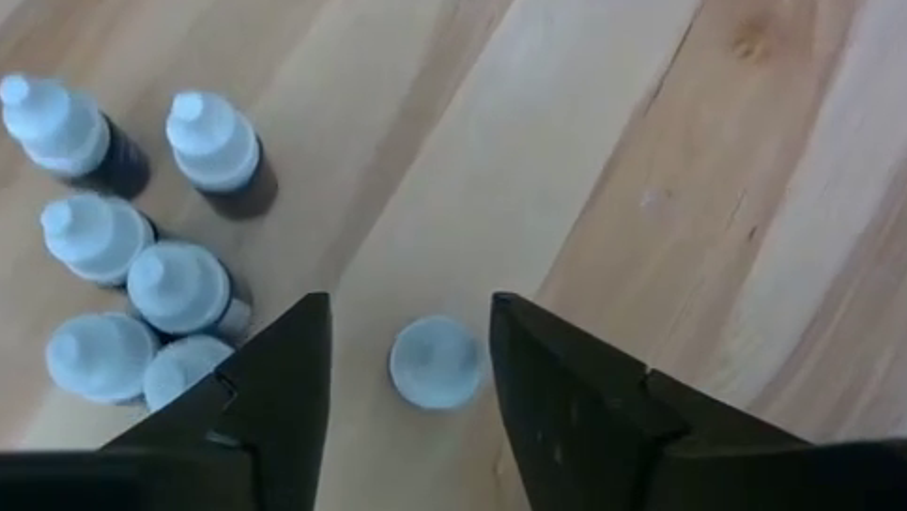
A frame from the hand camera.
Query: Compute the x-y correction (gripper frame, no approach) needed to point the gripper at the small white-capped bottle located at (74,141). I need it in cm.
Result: 7.3 cm left and 2.6 cm up
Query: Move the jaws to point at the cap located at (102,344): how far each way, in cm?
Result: 5.8 cm left and 0.4 cm down
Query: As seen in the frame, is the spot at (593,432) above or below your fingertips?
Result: below
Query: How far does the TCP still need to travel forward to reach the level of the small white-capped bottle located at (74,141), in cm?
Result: 3.3 cm
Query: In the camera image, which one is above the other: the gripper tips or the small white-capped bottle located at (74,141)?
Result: the small white-capped bottle located at (74,141)
